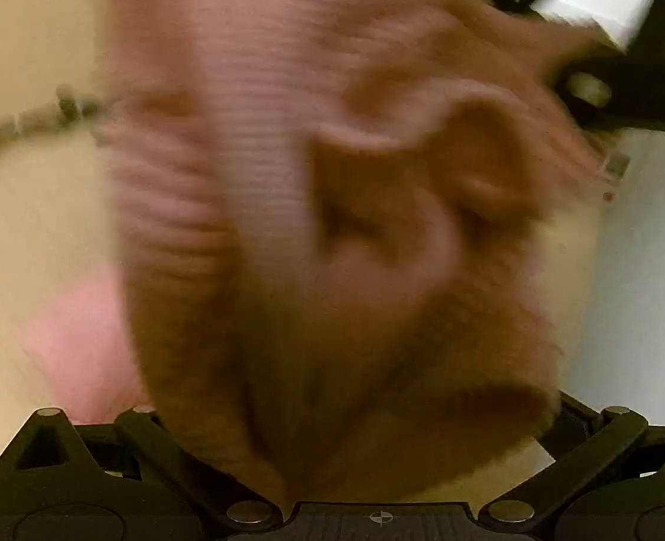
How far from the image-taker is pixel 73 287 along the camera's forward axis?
24.0 centimetres

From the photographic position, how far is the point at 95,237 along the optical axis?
0.914 ft

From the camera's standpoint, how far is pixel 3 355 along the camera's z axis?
192mm

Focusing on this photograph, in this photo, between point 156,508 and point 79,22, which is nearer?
point 156,508

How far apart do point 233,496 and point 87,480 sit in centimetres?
2.7

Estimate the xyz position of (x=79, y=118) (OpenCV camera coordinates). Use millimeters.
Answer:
(-284, -169, 425)

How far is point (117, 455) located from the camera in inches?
3.32

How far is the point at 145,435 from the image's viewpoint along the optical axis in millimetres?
84

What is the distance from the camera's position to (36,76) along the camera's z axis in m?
0.390

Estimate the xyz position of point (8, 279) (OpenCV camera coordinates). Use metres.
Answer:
(-0.208, 0.004, 0.233)

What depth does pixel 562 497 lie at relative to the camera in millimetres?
59

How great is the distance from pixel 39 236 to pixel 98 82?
28.7 cm

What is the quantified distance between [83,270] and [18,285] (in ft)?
0.152

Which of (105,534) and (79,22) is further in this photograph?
(79,22)

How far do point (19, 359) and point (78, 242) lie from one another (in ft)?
0.332

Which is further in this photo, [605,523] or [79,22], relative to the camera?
[79,22]

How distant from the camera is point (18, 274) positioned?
238 mm

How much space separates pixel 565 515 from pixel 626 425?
3.6cm

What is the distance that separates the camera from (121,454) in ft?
0.276

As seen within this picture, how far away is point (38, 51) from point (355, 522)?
53.8cm

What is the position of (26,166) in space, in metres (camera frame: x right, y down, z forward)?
(-0.283, -0.097, 0.338)
